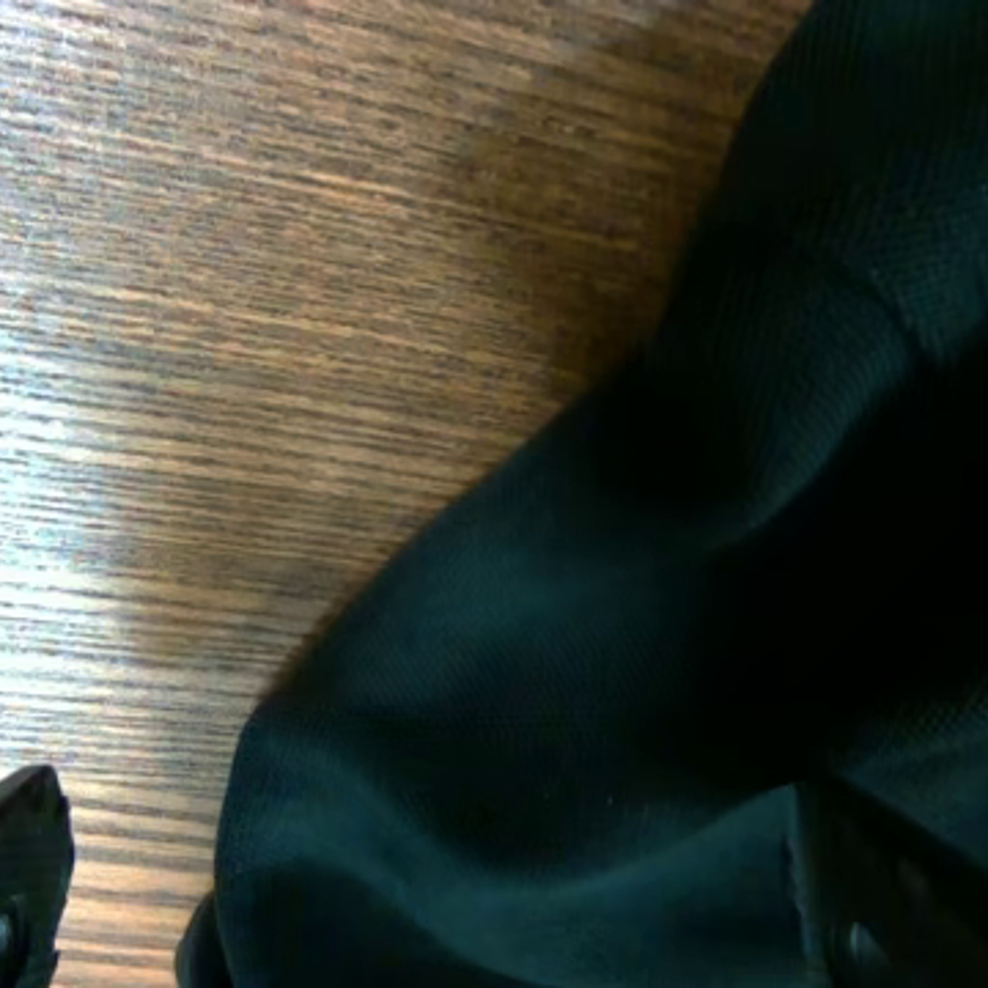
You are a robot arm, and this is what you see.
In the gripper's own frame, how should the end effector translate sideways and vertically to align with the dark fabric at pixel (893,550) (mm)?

Go 52 mm to the right and 23 mm up.

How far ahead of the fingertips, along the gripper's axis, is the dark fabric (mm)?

The dark fabric: 17 mm.

